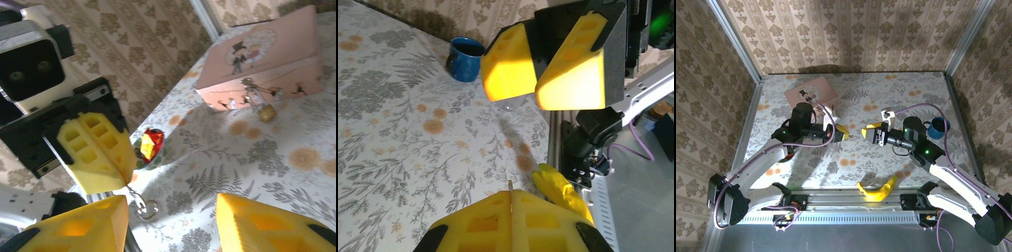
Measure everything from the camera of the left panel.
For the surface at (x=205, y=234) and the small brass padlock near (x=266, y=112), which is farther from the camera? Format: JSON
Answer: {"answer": "small brass padlock near (x=266, y=112)"}
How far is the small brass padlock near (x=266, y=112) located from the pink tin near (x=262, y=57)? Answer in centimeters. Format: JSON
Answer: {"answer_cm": 10.4}
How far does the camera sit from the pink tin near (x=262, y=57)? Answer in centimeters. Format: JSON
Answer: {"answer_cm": 38.8}
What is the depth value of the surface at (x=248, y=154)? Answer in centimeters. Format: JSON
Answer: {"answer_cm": 38.5}
